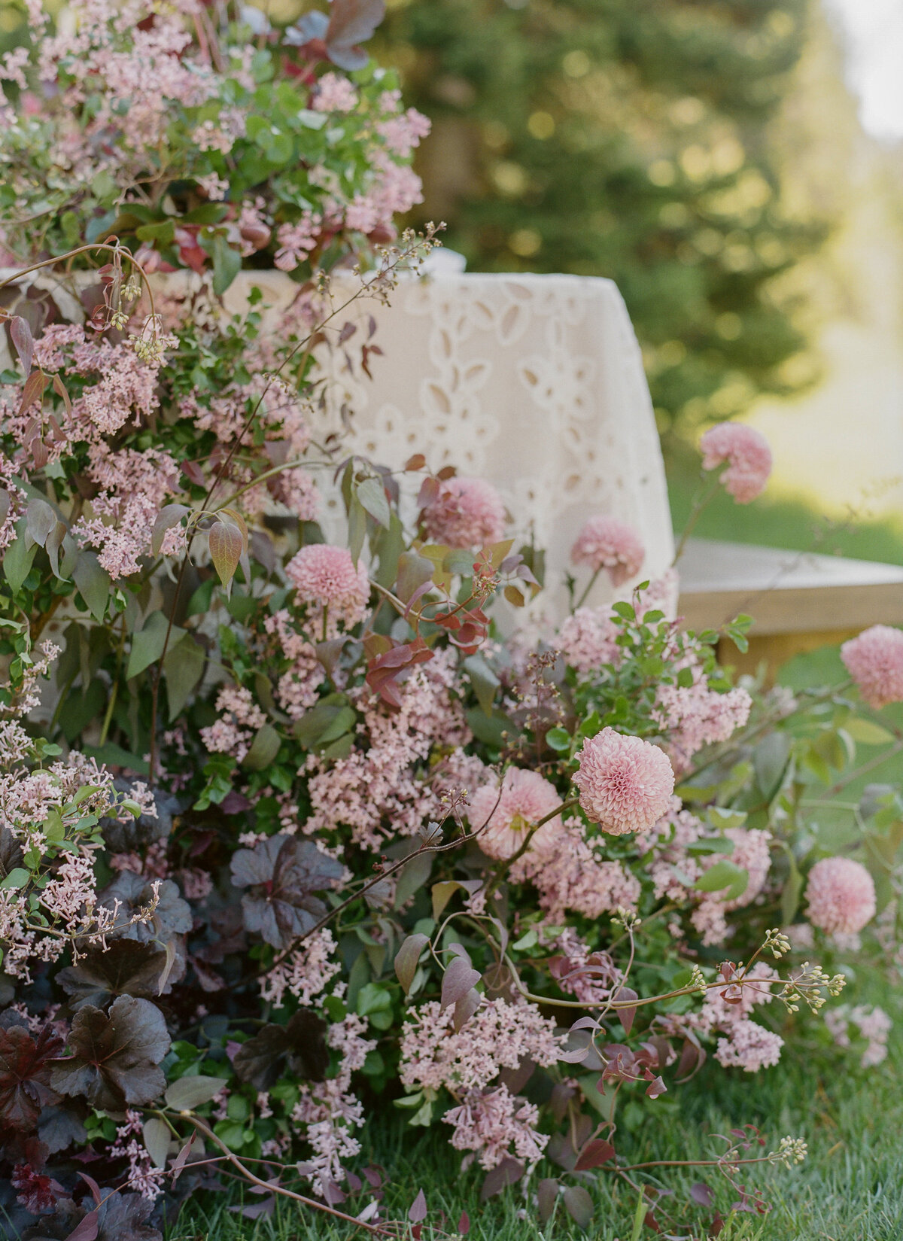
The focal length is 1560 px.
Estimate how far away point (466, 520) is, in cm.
120.6
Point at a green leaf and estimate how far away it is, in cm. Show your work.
Location: (183, 671)
Endpoints: (170, 722), (191, 636)
Apparent size = √((191 - 170)² + (722 - 636)²) = 89 px
Real size ≈ 6.6 cm
Depth = focal length × real size / apparent size = 1560 × 6.6 / 89 = 115.7 cm
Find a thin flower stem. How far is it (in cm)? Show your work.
Location: (281, 1189)
Endpoints: (181, 1114), (390, 1233)
Apparent size = √((390 - 181)² + (1233 - 1114)²) = 241 px
Real size ≈ 15.9 cm
Depth = focal length × real size / apparent size = 1560 × 15.9 / 241 = 102.9 cm
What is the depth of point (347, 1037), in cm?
113.1
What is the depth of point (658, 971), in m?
1.211
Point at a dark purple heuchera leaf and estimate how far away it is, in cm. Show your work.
Location: (122, 973)
Endpoints: (61, 984), (185, 961)
Apparent size = √((185 - 61)² + (984 - 961)²) = 126 px
Real size ≈ 8.4 cm
Depth = focal length × real size / apparent size = 1560 × 8.4 / 126 = 104.0 cm
